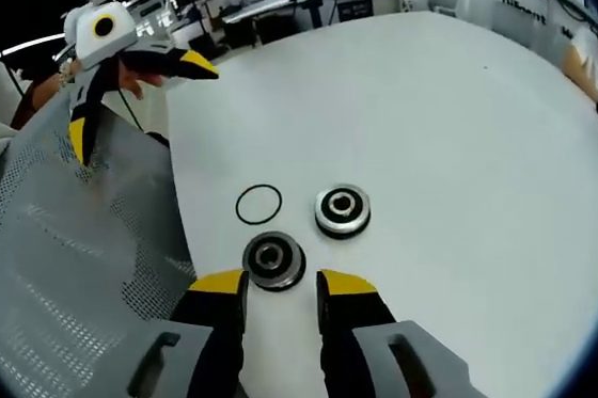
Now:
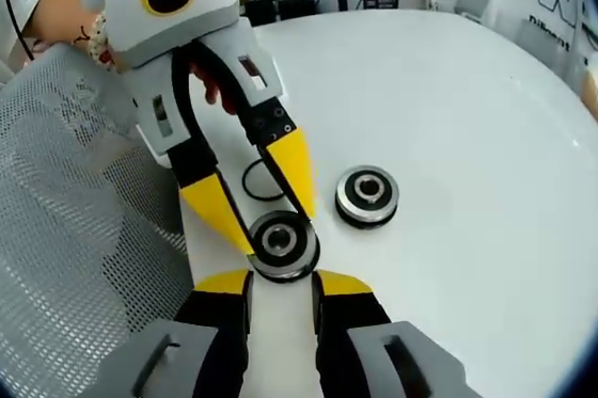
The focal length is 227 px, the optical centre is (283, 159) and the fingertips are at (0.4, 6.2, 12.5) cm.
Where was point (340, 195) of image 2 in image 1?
[318, 213]
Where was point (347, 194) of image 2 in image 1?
[323, 212]
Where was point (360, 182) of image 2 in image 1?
[333, 200]
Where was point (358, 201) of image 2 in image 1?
[333, 216]
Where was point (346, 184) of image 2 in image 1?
[322, 202]
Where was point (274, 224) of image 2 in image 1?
[264, 243]
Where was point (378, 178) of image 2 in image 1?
[349, 194]
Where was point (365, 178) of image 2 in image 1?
[338, 196]
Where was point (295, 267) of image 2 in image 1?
[285, 276]
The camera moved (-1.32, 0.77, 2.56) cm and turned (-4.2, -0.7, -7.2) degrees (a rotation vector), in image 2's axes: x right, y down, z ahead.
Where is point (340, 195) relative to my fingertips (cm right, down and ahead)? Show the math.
In image 1: (318, 213)
Lens distortion: small
Corrected for the turn = (318, 213) rotated by (4.2, 0.7, 7.2) degrees = (314, 200)
Parallax in x = 314 - 340 = -26 px
Pixels from centre = 314 - 283 = 31 px
Depth = (focal length * move right - pixels from centre * move ahead) / parallax = (227 * (-1.32) - 31 * 2.56) / (-26) = (-299.64 - 79.36) / (-26) = -379 / (-26) = 14.6 cm
Right of the camera ~ 3.8 cm
Down from the camera ~ 2.4 cm
From the fingertips = (right, down, depth) - fingertips = (3.8, 2.4, 14.6) - (0.4, 6.2, 12.5) = (3.4, -3.8, 2.1) cm
Between the fingers? no
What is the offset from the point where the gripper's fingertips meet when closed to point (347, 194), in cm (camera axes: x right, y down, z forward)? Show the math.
In image 1: (323, 212)
Lens distortion: small
Corrected for the turn = (323, 212) rotated by (4.2, 0.7, 7.2) degrees = (319, 200)
Parallax in x = 319 - 347 = -28 px
Pixels from centre = 319 - 283 = 36 px
Depth = (focal length * move right - pixels from centre * move ahead) / parallax = (227 * (-1.32) - 36 * 2.56) / (-28) = (-299.64 - 92.16) / (-28) = -391.8 / (-28) = 14.0 cm
Right of the camera ~ 4.1 cm
Down from the camera ~ 2.3 cm
From the fingertips = (right, down, depth) - fingertips = (4.1, 2.3, 14.0) - (0.4, 6.2, 12.5) = (3.7, -3.9, 1.5) cm
Between the fingers? no
